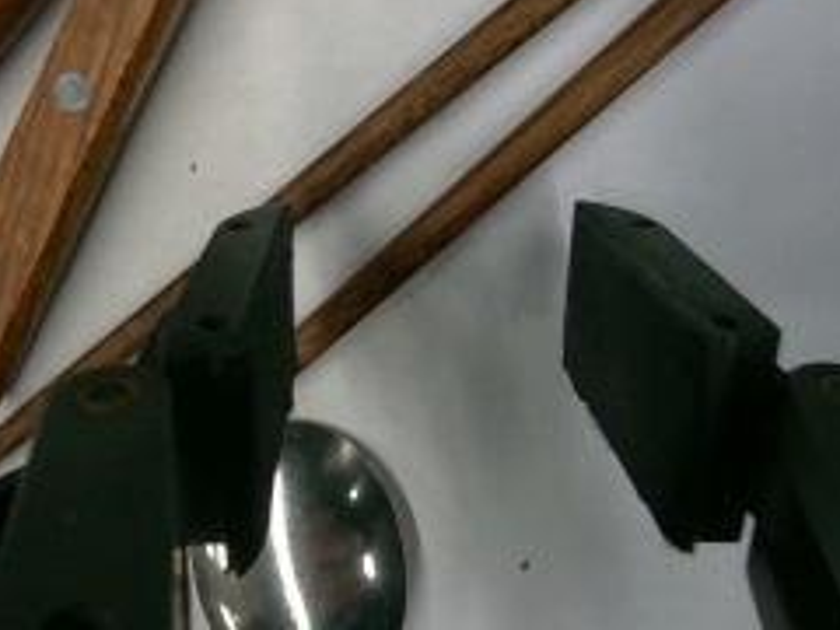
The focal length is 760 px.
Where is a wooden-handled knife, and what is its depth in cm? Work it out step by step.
Location: (127, 15)
Endpoints: (45, 69), (137, 112)
Size in the image = √((137 - 45)² + (112 - 69)²) = 102 px
Physical size ≈ 1.4 cm
Depth = focal length × physical size / size in the image = 760 × 1.4 / 102 = 10.4 cm
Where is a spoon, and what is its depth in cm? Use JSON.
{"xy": [327, 575], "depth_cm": 13.0}
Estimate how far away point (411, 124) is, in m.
0.11
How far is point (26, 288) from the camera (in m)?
0.12
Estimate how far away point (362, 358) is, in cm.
12.5
